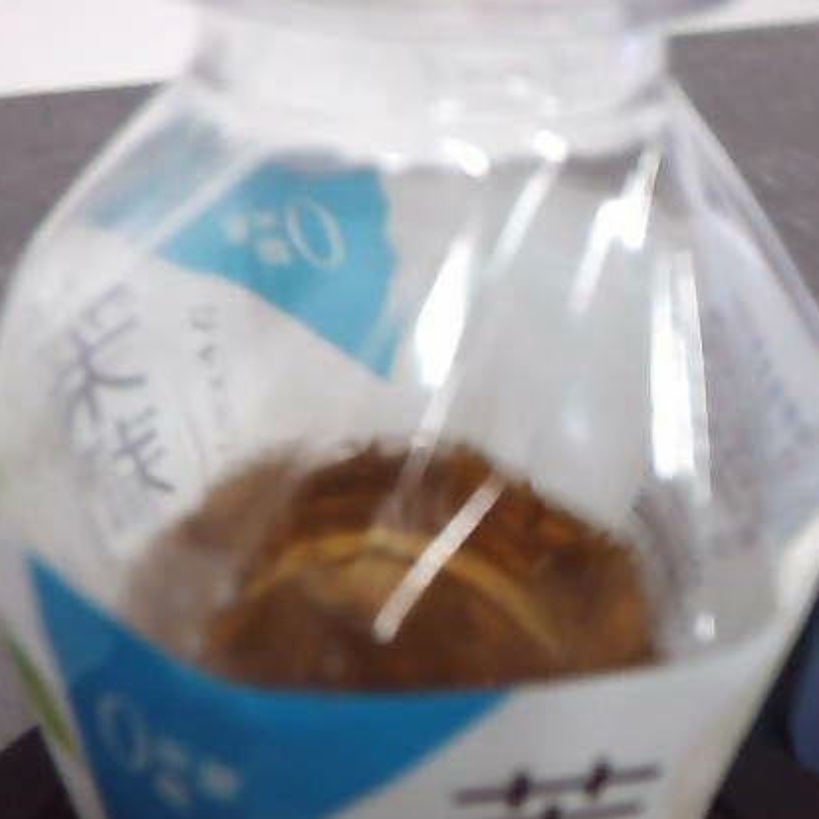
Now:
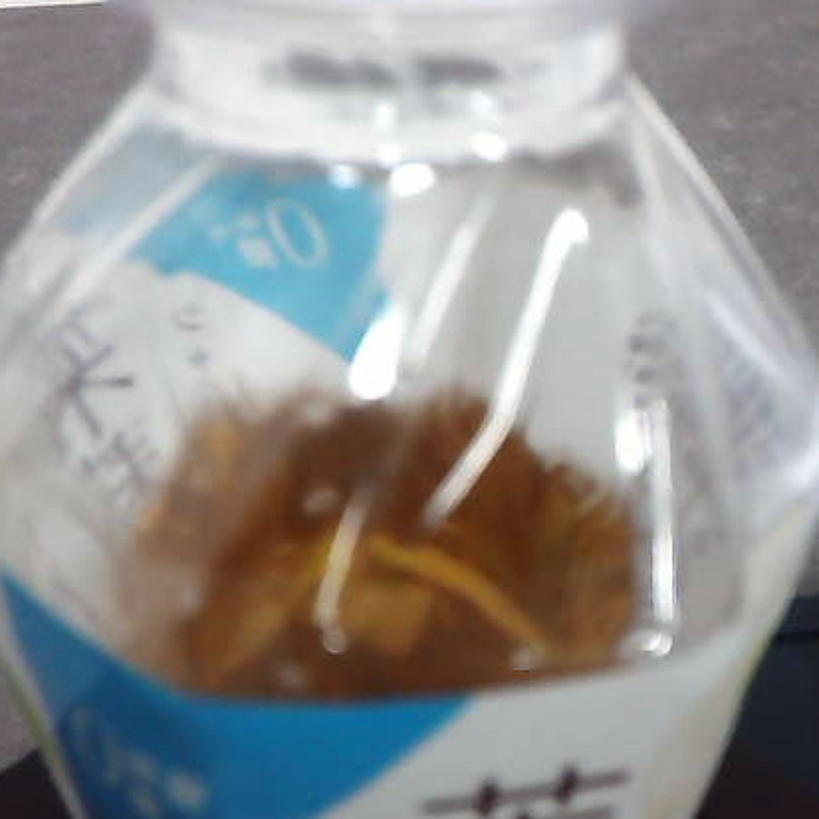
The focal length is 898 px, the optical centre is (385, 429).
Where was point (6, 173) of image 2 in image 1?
out of view
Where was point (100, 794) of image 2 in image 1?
on the gripper
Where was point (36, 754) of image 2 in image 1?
on the gripper
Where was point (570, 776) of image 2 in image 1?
on the gripper
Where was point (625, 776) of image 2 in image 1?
on the gripper
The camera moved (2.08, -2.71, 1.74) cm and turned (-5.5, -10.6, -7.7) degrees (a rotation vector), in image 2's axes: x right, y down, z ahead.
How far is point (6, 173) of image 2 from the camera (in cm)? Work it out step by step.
Same point in image 1: out of view, so can't triangulate
Estimated depth ≈ 40.6 cm
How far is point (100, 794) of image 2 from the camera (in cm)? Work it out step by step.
Same point in image 1: it moves with the camera, so can't triangulate
Estimated depth ≈ 7.0 cm
